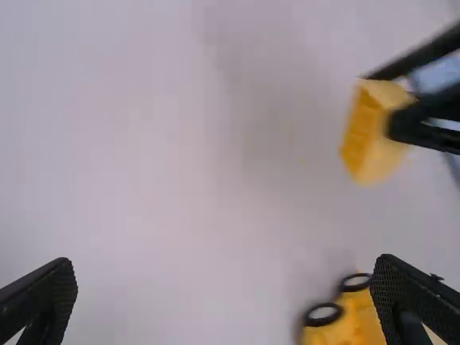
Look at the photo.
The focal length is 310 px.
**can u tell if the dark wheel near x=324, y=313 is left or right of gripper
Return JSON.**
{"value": "right"}

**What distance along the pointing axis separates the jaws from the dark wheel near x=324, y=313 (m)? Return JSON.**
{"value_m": 0.077}

